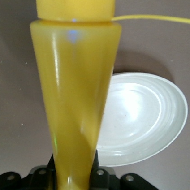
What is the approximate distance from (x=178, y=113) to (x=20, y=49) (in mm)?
242

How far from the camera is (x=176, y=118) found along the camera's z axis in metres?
0.279

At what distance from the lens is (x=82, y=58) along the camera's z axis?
67 millimetres

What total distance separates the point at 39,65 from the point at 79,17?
2.6 centimetres

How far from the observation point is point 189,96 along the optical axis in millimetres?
282

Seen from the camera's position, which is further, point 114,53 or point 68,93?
point 114,53

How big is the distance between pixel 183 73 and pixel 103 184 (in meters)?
0.208

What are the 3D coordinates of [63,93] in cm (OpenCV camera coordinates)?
(-1.3, -0.1, 7.2)

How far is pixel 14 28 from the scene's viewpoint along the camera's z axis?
18.3 cm

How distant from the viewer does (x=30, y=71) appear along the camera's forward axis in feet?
0.713

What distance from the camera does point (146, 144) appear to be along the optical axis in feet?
1.047

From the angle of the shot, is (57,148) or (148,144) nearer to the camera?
(57,148)

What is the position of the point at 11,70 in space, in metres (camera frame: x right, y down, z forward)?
(-0.104, -0.031, 0.213)

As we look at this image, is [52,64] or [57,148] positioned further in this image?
[57,148]

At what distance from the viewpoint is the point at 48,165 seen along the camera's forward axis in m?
0.127

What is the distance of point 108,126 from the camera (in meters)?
0.293

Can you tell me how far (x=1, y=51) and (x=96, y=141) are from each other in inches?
6.46

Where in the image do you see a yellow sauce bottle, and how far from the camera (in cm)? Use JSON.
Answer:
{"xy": [73, 100], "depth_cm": 7.4}
